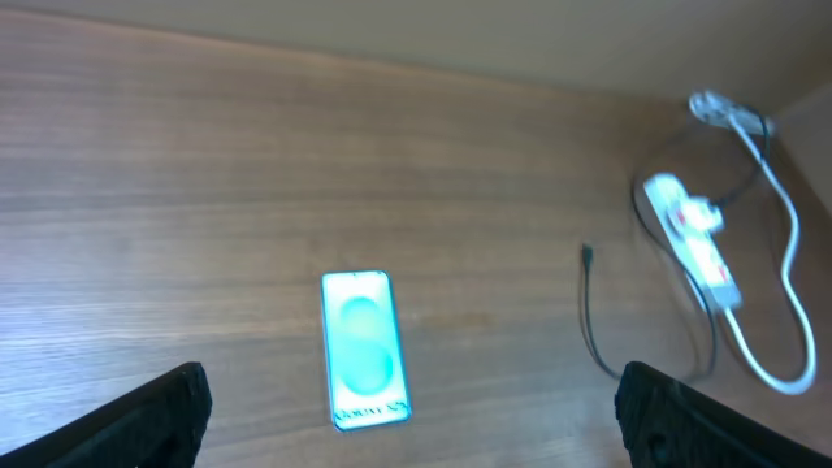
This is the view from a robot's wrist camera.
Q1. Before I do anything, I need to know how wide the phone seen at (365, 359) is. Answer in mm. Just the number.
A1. 72

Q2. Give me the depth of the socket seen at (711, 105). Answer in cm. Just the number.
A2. 79.9

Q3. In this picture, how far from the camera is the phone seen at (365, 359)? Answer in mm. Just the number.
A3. 397

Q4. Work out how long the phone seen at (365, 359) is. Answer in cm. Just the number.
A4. 14.5

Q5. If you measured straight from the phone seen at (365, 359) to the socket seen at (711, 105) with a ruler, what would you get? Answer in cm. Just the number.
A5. 81.9

